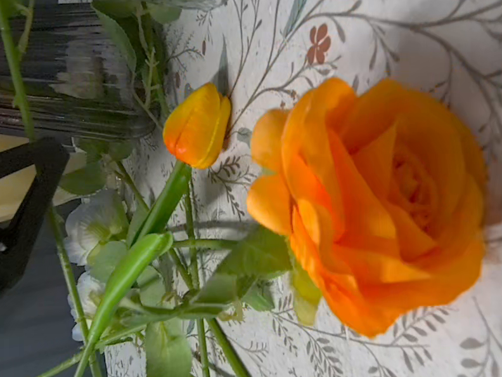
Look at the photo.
The orange tulip @ x=196, y=125 or the orange rose @ x=373, y=191, farther from camera? The orange tulip
Verify: width of the orange tulip @ x=196, y=125 > 9 cm? No
